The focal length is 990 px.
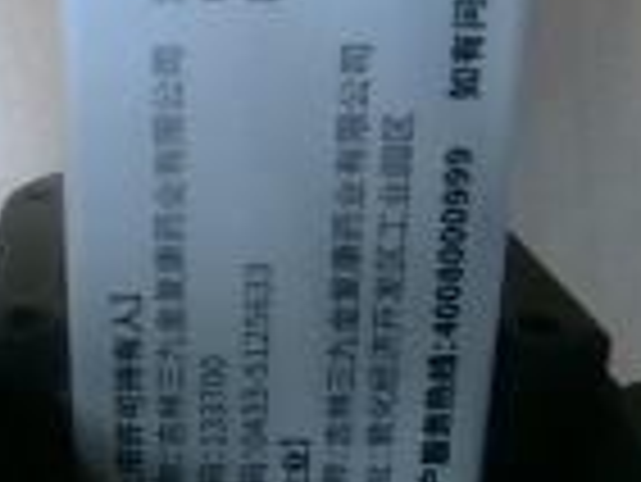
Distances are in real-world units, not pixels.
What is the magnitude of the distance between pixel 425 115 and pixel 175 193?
18 millimetres

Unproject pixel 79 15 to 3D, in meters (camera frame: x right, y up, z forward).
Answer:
(-0.016, 0.015, 0.063)

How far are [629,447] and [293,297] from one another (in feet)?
0.087

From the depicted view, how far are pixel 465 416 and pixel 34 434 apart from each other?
0.033 meters

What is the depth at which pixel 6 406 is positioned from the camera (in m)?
0.077

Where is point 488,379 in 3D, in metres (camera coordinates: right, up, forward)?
(0.012, -0.010, 0.076)

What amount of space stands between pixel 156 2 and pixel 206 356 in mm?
26

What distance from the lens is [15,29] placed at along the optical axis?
16.2cm

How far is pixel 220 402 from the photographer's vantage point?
2.91 inches

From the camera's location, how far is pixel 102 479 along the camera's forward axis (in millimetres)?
75

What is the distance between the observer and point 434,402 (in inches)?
2.98

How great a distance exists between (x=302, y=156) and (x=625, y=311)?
0.137 m

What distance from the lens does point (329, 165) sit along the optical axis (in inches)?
2.71

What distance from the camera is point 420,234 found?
7.1cm

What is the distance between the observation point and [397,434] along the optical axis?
7.6 centimetres

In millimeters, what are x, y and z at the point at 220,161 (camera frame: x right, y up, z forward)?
(-7, 5, 68)

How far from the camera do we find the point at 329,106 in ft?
0.221

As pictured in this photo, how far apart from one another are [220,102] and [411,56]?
0.013 metres
